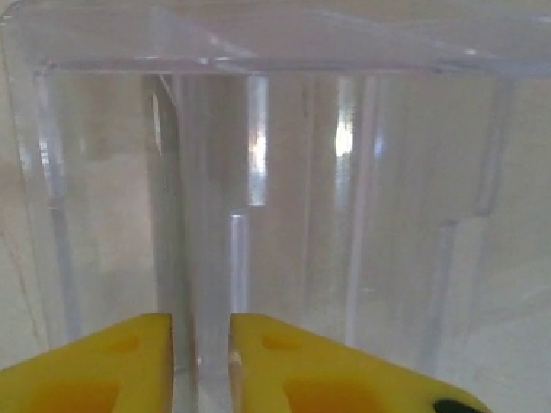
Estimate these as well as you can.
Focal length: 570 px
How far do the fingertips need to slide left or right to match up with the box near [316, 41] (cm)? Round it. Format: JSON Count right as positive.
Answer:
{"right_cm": 3}
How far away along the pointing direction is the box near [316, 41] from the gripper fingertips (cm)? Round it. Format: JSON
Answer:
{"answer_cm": 6}
